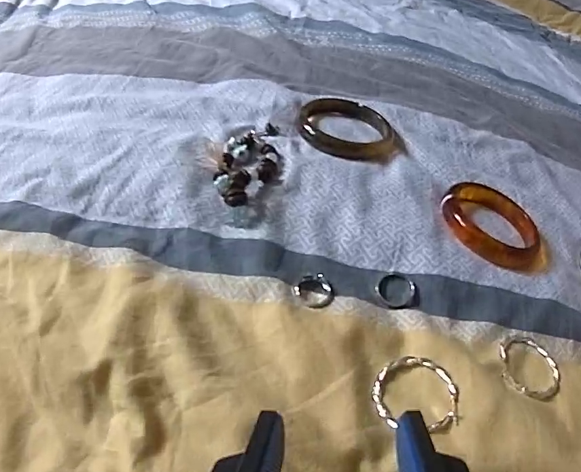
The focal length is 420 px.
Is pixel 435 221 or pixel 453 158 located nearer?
pixel 435 221

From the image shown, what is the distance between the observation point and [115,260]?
20.8 centimetres

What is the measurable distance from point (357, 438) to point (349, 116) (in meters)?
0.249

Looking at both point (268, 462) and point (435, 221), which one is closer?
point (268, 462)

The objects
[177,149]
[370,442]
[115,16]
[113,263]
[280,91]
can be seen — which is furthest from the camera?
[115,16]

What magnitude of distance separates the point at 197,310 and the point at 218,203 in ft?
0.244

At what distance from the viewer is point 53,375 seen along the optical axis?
16.1 cm

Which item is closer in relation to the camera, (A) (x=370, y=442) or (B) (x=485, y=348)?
(A) (x=370, y=442)

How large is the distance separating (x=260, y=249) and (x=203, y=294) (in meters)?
0.041

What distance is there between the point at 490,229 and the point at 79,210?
0.856 ft

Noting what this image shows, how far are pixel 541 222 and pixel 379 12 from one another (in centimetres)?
49.3

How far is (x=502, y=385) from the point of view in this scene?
0.577ft

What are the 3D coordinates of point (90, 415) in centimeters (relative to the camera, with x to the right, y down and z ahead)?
(-8.8, 7.1, 15.2)

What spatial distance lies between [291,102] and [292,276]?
0.170 meters

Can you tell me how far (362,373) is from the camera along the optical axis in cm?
17.9

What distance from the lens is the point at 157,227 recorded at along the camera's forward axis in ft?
0.744

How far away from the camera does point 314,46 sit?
0.441 m

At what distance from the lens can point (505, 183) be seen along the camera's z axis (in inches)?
11.87

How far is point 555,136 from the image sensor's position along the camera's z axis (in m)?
0.388

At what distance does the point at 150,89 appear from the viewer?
336 mm

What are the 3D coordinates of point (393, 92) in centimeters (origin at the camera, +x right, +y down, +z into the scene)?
(9.2, -14.0, 37.2)

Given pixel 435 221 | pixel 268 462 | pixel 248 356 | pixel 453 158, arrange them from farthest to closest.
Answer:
1. pixel 453 158
2. pixel 435 221
3. pixel 248 356
4. pixel 268 462

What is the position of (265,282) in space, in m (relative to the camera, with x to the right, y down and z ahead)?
(-0.013, 0.023, 0.209)
